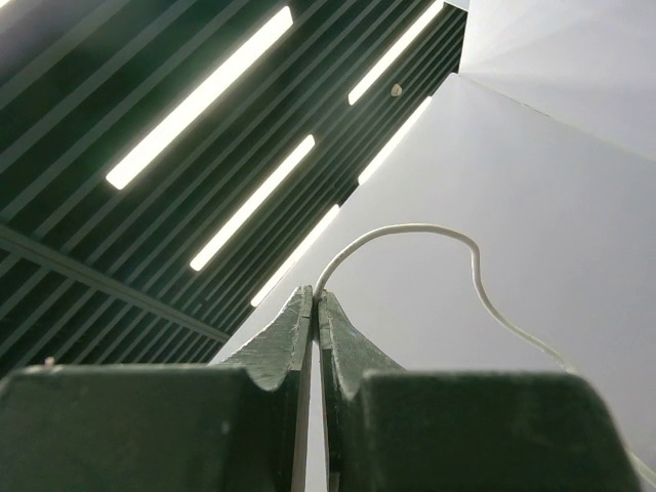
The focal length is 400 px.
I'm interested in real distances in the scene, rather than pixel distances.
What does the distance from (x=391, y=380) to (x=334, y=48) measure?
2630 mm

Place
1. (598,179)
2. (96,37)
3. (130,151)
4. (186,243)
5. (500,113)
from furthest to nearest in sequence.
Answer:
(186,243) → (130,151) → (96,37) → (500,113) → (598,179)

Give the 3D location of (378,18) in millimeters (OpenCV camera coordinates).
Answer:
(375, -1469, 2537)

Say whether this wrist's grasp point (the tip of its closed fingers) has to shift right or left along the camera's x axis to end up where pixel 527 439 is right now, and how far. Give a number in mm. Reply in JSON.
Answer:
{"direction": "right", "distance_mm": 17}

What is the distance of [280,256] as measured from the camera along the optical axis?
3145 millimetres

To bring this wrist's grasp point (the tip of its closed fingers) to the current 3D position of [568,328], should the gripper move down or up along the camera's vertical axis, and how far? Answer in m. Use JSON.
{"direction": "down", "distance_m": 0.125}

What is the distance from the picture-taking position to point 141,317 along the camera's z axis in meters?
2.273

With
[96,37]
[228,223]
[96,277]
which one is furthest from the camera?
[228,223]

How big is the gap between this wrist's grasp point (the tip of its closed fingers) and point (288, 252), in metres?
3.079

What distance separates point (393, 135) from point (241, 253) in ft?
5.929

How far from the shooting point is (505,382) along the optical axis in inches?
1.30

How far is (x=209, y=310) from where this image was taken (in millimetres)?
2776

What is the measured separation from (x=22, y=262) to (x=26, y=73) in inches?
29.20

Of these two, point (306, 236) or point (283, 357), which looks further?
point (306, 236)

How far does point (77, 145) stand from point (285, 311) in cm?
163.9

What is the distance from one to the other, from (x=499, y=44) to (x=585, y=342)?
23.80 inches

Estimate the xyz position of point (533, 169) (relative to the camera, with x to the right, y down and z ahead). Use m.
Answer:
(0.452, -0.170, 0.844)

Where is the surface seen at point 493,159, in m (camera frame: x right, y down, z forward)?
(0.377, -0.196, 0.868)

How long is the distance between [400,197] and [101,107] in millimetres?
1239

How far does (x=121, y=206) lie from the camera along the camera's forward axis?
1.776 meters

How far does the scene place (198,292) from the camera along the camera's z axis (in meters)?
2.571

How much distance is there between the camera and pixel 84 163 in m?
1.563

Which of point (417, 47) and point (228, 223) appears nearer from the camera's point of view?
point (228, 223)

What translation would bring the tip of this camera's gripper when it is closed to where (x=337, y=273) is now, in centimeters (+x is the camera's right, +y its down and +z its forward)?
(3.8, 3.1, 68.9)

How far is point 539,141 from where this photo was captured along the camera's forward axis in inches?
34.06

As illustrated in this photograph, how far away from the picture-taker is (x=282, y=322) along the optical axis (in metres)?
0.106

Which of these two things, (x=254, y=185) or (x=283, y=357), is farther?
(x=254, y=185)
